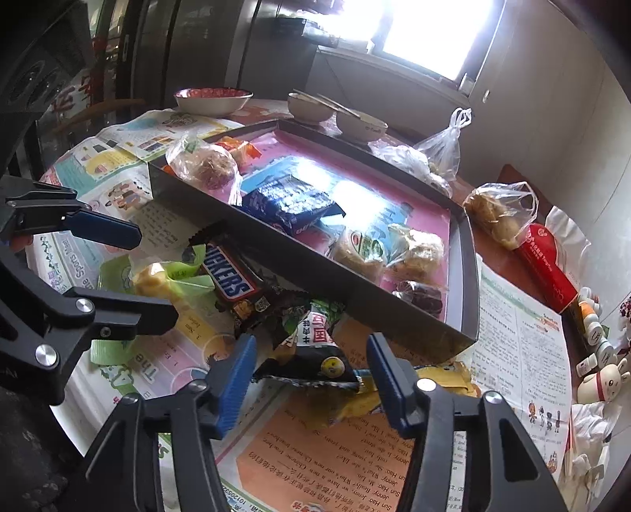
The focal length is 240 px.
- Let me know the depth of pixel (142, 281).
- I'd estimate 10.9 centimetres.
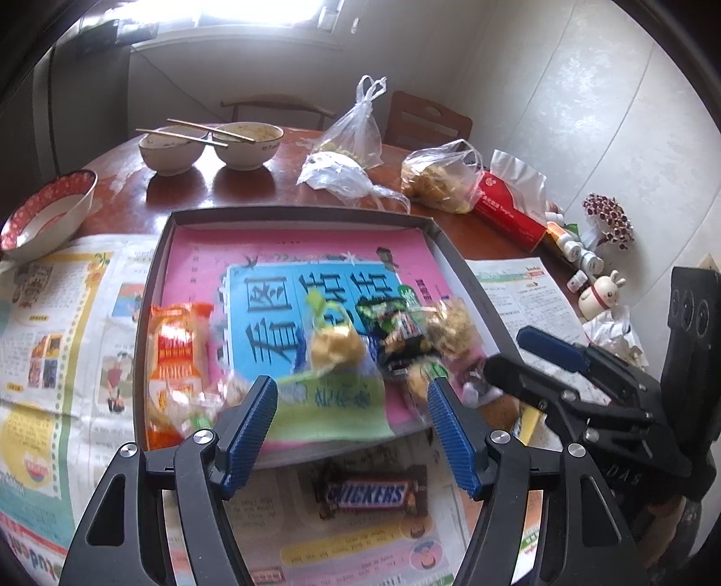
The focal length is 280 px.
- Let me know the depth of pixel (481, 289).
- I'd estimate 27.1 centimetres.
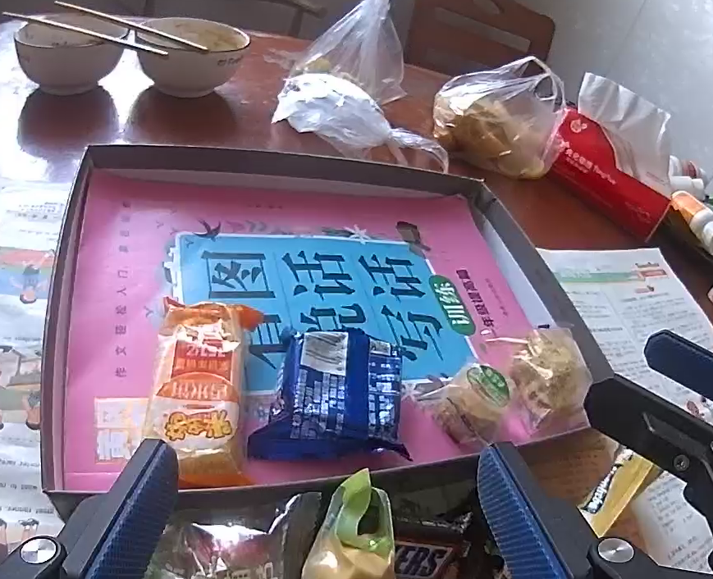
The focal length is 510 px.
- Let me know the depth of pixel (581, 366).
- I'd estimate 26.4 centimetres.
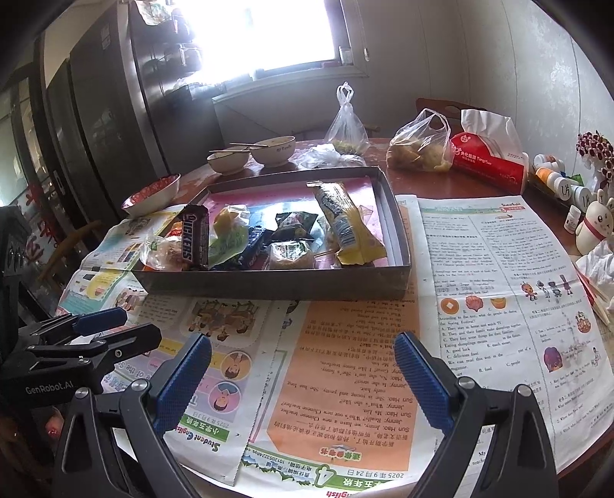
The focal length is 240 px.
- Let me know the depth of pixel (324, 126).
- I'd estimate 115.5 centimetres.
